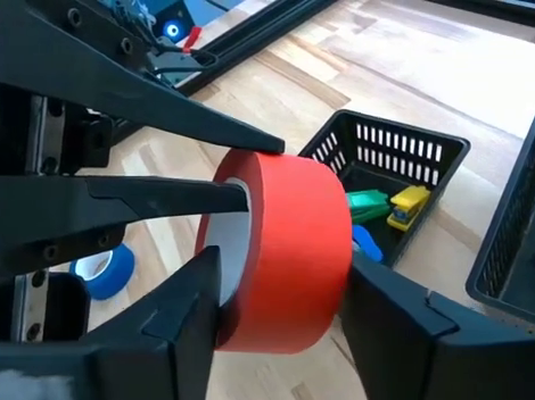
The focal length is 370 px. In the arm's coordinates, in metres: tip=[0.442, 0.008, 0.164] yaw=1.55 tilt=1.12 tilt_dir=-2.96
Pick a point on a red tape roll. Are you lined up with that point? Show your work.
Red tape roll: at (282, 242)
Where the gripper would land, going straight down: (286, 267)
Error right in the image ≈ 0.006 m
Error up in the image ≈ -0.009 m (measured in the arm's xy plane; from this camera angle, the point appears above the landing spot)
Image right, in the arm's axes = (cos(yaw), sin(yaw)) = (cos(1.55), sin(1.55)) = (0.021, 1.000)
Image up, in the arm's axes = (-sin(yaw), cos(yaw)) = (-1.000, 0.021)
Move = error right × image right + error up × image up = 0.006 × (0.021, 1.000) + (-0.009) × (-1.000, 0.021) = (0.009, 0.006) m
Target = tip + move = (0.442, 0.008) + (0.009, 0.006) = (0.451, 0.014) m
Distance to move = √(0.009² + 0.006²) = 0.011 m
Lined up (within 0.02 m)? 0.011 < 0.02, so yes
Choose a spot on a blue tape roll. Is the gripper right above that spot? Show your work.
Blue tape roll: at (104, 268)
Where the gripper would land, going straight down: (286, 267)
Error right in the image ≈ -0.218 m
Error up in the image ≈ 0.126 m
Image right, in the arm's axes = (cos(yaw), sin(yaw)) = (cos(1.55), sin(1.55)) = (0.021, 1.000)
Image up, in the arm's axes = (-sin(yaw), cos(yaw)) = (-1.000, 0.021)
Move = error right × image right + error up × image up = -0.218 × (0.021, 1.000) + 0.126 × (-1.000, 0.021) = (-0.131, -0.215) m
Target = tip + move = (0.442, 0.008) + (-0.131, -0.215) = (0.311, -0.207) m
Distance to move = √((-0.131)² + (-0.215)²) = 0.252 m
Lined up (within 0.02 m)? 0.252 ≥ 0.02, so no
